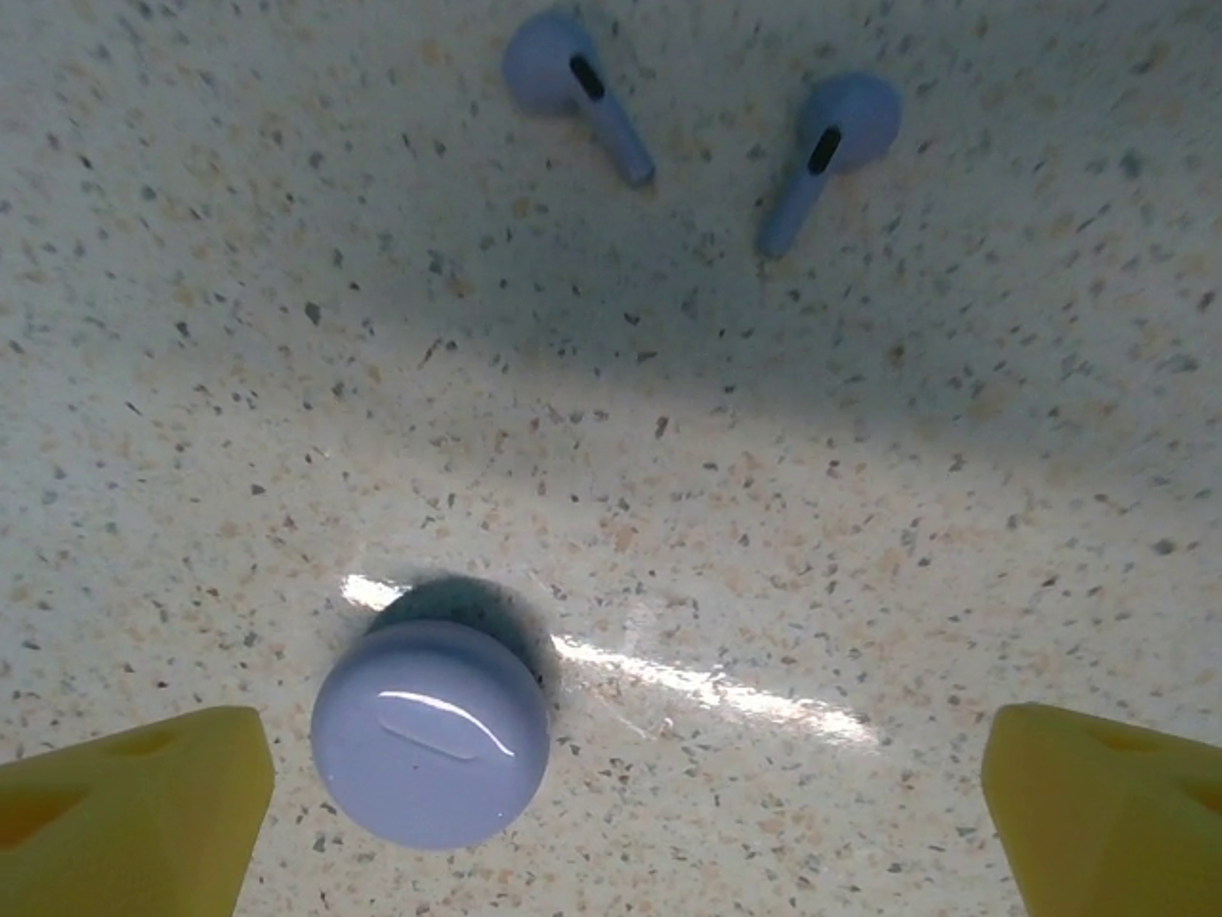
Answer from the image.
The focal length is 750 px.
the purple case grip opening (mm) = 48
